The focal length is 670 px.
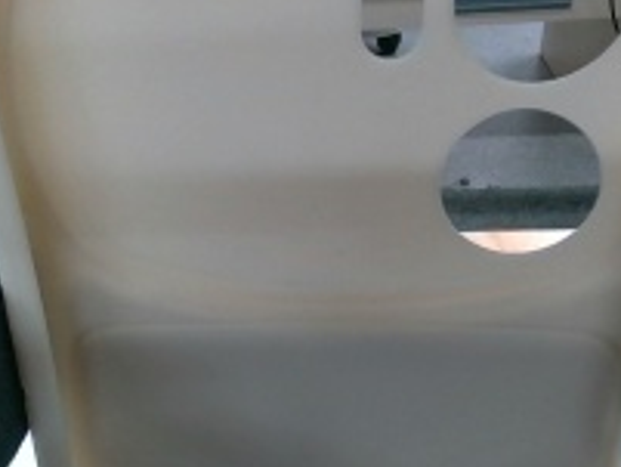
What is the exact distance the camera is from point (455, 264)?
0.250 feet

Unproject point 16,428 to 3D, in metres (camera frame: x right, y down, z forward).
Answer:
(-0.035, 0.023, 0.078)

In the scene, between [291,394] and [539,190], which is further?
[539,190]

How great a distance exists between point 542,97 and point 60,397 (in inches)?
2.49

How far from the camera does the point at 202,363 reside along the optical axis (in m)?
0.080

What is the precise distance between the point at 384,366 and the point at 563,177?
1.474 meters

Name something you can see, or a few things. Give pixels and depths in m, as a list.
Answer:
- cream phone case [353, 313]: 0.078 m

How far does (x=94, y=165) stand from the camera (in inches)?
2.74

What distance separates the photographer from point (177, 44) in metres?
0.065

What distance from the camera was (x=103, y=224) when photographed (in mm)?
73

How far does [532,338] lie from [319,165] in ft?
0.106

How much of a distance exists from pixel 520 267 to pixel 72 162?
0.050 m

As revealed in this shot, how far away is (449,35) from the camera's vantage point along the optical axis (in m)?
0.066

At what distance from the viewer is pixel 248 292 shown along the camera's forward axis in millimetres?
77

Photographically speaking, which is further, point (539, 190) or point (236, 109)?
point (539, 190)

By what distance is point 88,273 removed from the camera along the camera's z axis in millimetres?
75

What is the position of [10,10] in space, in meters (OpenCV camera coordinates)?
(-0.030, -0.022, 0.064)
